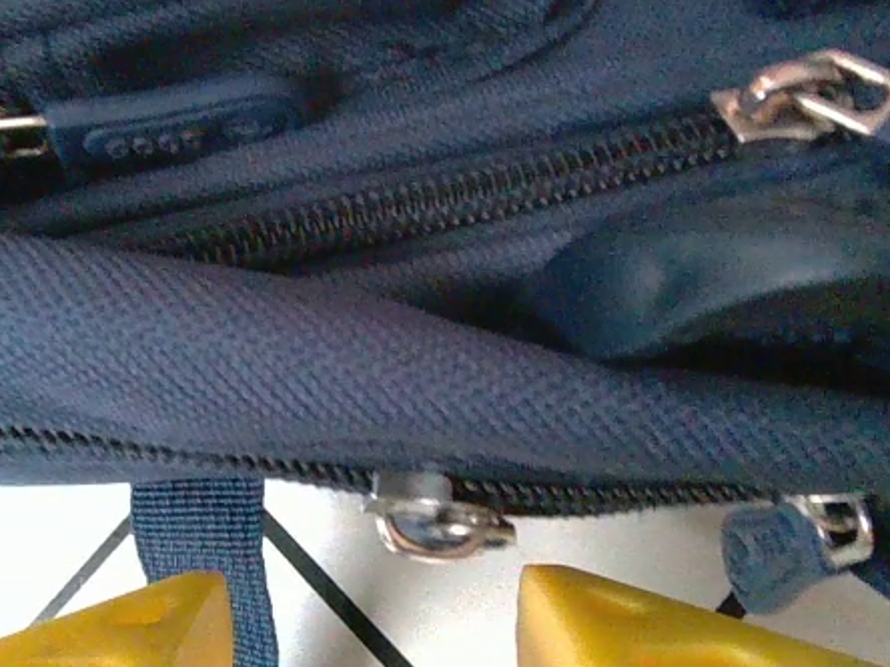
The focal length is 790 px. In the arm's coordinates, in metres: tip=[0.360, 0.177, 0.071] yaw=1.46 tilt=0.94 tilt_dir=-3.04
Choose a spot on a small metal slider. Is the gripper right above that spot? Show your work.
Small metal slider: at (437, 523)
Spot straight below the gripper: (460, 640)
Offset right in the picture ≈ 0.012 m (measured parallel to the ground, though from here the point appears left of the landing spot)
Offset up in the picture ≈ 0.006 m
Picture right, in the arm's axes = (cos(yaw), sin(yaw)) = (cos(1.46), sin(1.46)) = (0.111, 0.994)
Picture up, in the arm's axes = (-sin(yaw), cos(yaw)) = (-0.994, 0.111)
Move = offset right · picture right + offset up · picture up = 0.012 · (0.111, 0.994) + 0.006 · (-0.994, 0.111) = (-0.005, 0.013) m
Goal = tip + move = (0.360, 0.177) + (-0.005, 0.013) = (0.355, 0.190) m
Length of the move = √((-0.005)² + 0.013²) = 0.014 m
Lined up (within 0.02 m)? 0.014 < 0.02, so yes
